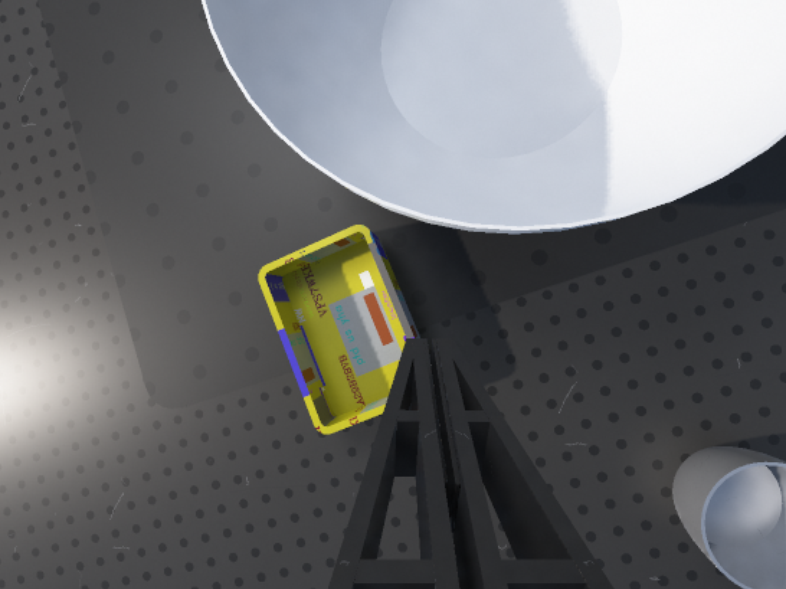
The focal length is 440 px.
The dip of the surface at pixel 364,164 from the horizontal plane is 58 deg.
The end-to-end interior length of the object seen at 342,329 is 7.6 centimetres.
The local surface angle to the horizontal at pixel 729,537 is 0 deg.
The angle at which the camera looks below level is 82 deg.
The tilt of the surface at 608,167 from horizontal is 52 deg.
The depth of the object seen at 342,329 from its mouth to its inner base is 2.0 centimetres.
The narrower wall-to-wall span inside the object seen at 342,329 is 5.1 centimetres.
